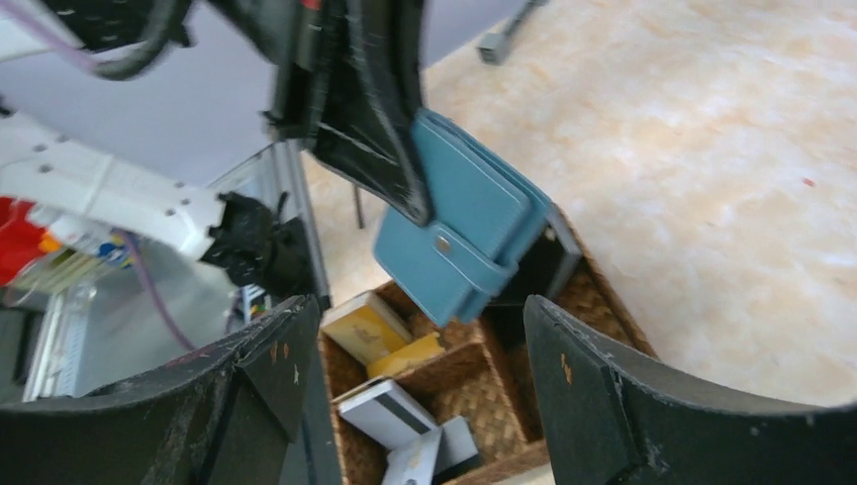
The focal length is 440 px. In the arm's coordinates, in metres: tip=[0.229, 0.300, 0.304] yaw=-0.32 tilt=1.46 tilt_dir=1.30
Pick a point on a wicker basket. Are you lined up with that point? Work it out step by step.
Wicker basket: at (471, 384)
Going straight down, the gripper lands at: (553, 439)
Offset right in the image ≈ -0.071 m
Offset up in the image ≈ 0.056 m
Image right, in the arm's axes = (cos(yaw), sin(yaw)) = (cos(-0.32), sin(-0.32)) = (0.949, -0.315)
Image up, in the arm's axes = (-sin(yaw), cos(yaw)) = (0.315, 0.949)
Move = offset right × image right + offset up × image up = -0.071 × (0.949, -0.315) + 0.056 × (0.315, 0.949) = (-0.050, 0.076) m
New position = tip + move = (0.229, 0.300) + (-0.050, 0.076) = (0.179, 0.376) m
Length of the move = √((-0.050)² + 0.076²) = 0.091 m
Lined up (within 0.02 m)? 0.091 ≥ 0.02, so no
